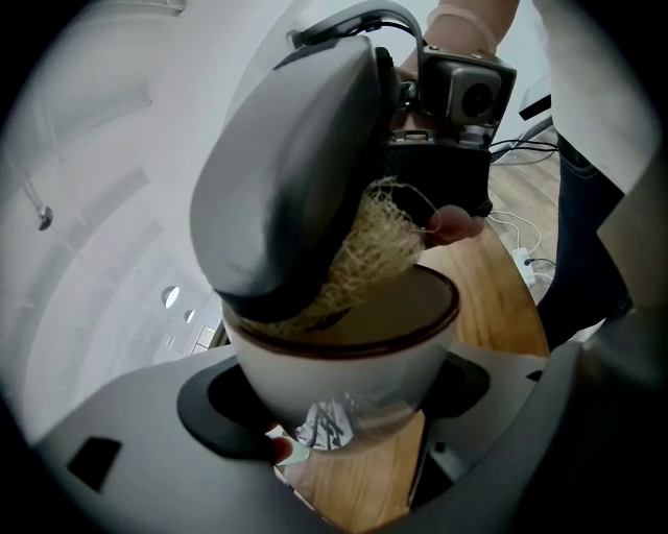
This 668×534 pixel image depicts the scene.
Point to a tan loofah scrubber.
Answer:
(378, 253)

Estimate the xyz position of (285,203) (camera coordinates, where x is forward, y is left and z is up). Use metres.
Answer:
(0.034, 0.012, 0.014)

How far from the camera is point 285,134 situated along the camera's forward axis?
0.104 ft

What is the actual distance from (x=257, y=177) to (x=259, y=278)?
26 mm

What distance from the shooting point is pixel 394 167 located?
0.078m

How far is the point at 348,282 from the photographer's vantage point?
5.5cm

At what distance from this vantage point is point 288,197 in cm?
3.4

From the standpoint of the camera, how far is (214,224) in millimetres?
36

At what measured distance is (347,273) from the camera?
0.178ft

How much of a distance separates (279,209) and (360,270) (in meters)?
0.034

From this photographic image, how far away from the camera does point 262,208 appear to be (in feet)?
0.111

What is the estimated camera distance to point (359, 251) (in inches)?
2.08

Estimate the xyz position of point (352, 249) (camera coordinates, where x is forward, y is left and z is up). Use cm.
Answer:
(5.2, -0.5, 0.5)

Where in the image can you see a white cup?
[344,366]
